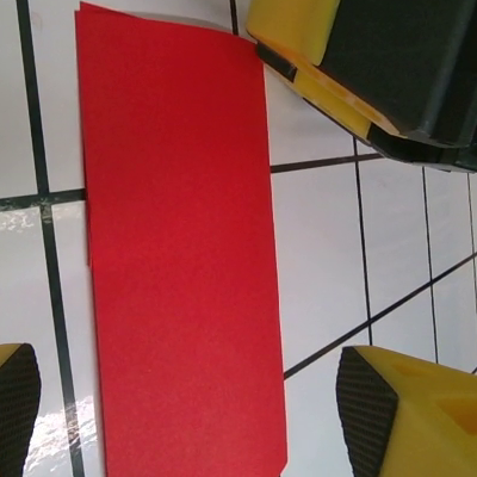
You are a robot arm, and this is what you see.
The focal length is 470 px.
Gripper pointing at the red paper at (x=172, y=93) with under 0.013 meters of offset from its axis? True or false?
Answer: false
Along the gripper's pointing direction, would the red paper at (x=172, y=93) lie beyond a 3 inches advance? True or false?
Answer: true
